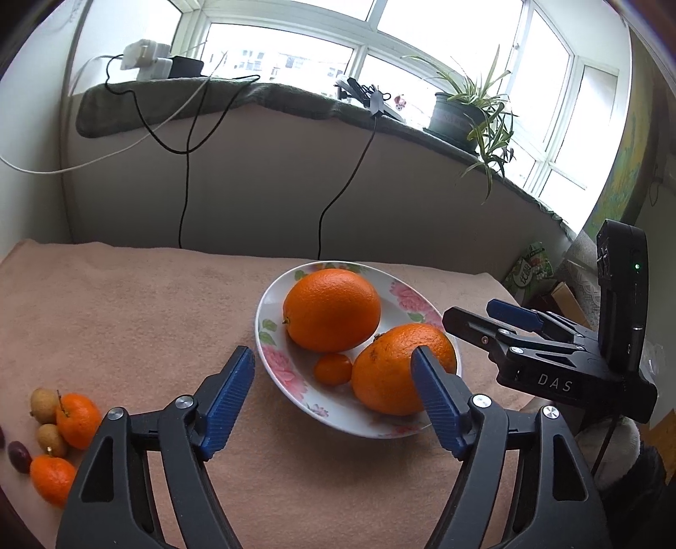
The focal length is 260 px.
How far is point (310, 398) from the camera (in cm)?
15.3
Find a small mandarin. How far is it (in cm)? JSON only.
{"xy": [333, 369], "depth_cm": 17.9}
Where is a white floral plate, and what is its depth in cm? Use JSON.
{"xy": [276, 363], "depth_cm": 16.2}
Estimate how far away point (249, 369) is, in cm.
10.5
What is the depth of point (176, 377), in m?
0.153
